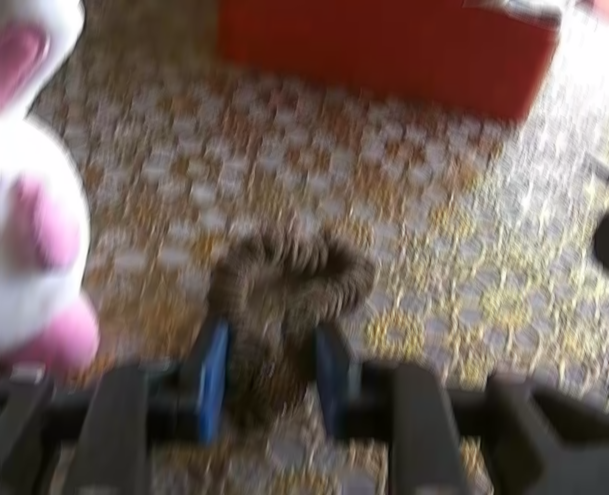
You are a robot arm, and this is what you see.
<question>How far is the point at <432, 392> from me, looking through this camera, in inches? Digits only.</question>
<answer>3.6</answer>
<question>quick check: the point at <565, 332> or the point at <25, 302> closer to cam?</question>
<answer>point at <25, 302></answer>
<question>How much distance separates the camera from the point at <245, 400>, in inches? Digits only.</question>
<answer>5.8</answer>
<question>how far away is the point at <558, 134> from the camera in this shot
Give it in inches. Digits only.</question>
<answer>12.1</answer>
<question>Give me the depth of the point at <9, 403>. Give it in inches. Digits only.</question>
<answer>3.2</answer>
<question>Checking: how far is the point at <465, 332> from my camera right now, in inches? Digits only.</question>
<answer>7.9</answer>
